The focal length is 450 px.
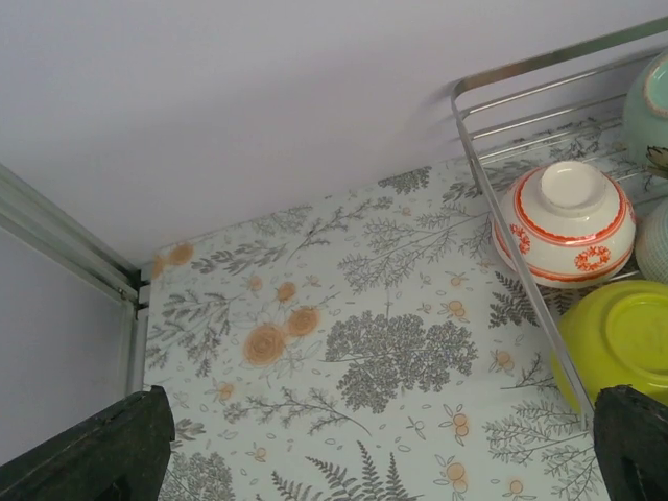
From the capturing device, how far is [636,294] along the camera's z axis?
277 millimetres

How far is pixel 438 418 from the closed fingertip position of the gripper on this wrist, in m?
0.279

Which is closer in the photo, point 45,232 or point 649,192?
point 649,192

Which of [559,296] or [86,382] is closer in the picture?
[559,296]

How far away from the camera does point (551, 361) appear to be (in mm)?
327

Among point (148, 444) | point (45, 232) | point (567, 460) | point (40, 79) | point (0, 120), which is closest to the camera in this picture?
point (148, 444)

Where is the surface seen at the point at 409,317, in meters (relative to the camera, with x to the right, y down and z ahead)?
(0.068, 0.060, 0.398)

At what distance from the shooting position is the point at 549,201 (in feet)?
1.064

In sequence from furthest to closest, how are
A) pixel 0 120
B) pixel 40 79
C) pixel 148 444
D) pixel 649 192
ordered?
pixel 649 192
pixel 0 120
pixel 40 79
pixel 148 444

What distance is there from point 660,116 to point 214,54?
34.4 cm

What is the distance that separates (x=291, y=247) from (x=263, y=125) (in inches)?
5.05

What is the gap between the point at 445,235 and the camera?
0.432 meters

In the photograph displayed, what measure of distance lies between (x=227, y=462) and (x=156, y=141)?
0.917ft

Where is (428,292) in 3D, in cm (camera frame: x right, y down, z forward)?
(8.6, 3.8, 40.5)

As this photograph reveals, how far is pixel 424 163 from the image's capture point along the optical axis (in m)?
0.483

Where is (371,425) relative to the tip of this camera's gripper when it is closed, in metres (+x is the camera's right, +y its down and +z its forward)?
(0.020, 0.105, 0.264)

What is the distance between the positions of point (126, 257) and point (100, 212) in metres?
0.079

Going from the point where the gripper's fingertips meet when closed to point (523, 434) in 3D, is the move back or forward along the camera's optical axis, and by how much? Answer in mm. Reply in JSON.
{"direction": "forward", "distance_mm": 228}

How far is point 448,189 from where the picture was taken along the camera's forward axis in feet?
1.511

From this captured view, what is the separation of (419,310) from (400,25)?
0.236 metres

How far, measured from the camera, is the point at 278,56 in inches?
14.04

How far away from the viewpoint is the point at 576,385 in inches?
10.64

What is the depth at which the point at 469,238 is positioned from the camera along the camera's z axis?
1.386 feet

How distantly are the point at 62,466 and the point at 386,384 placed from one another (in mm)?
326

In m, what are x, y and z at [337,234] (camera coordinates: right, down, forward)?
(0.005, -0.017, 0.469)

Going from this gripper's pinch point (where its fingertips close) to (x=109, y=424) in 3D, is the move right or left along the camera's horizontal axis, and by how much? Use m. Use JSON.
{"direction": "left", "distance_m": 0.047}

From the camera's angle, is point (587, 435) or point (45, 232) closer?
point (587, 435)
